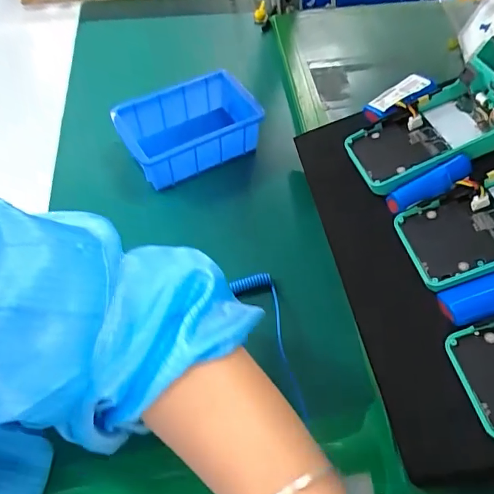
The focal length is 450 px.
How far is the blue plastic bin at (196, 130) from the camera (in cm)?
49.8
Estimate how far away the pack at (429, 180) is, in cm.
37.2
